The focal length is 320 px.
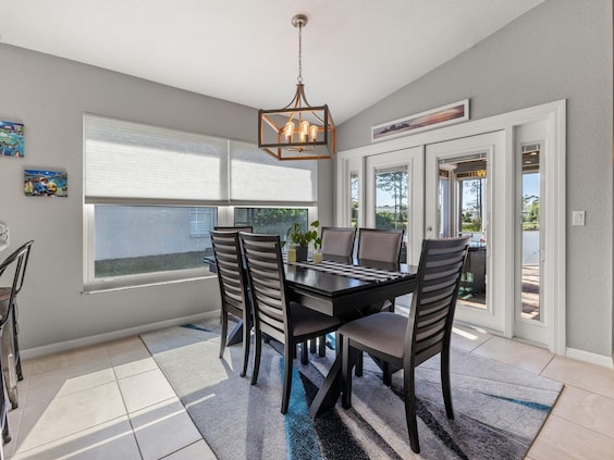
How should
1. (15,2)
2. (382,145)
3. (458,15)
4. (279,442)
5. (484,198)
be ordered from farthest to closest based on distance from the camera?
(382,145) > (484,198) > (458,15) > (15,2) > (279,442)

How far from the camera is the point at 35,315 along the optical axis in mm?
2690

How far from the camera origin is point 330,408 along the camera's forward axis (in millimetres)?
1907

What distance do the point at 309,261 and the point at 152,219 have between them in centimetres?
179

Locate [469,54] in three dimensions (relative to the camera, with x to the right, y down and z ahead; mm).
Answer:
(1648, -1772, 3157)

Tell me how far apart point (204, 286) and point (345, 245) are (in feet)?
5.54

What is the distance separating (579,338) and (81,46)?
186 inches

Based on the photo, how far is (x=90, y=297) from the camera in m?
2.93

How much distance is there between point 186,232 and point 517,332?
11.6 feet

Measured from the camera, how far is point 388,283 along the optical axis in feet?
6.15

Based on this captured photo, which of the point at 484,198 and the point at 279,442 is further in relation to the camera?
the point at 484,198

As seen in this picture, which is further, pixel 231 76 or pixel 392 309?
pixel 231 76

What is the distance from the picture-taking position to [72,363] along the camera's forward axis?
256 cm

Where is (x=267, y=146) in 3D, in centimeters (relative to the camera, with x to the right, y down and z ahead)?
(-28, -61, 229)

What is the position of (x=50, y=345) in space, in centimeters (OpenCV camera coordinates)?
(-218, 98, 275)

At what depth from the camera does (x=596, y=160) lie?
2419 mm

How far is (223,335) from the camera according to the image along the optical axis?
2595 mm

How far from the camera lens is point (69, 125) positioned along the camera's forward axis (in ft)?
9.17

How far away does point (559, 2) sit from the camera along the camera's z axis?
2571 millimetres

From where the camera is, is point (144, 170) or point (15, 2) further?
point (144, 170)

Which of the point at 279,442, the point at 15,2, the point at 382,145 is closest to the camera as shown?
the point at 279,442

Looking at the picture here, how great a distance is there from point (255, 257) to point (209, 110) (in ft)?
7.65

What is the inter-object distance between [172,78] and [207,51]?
577 mm
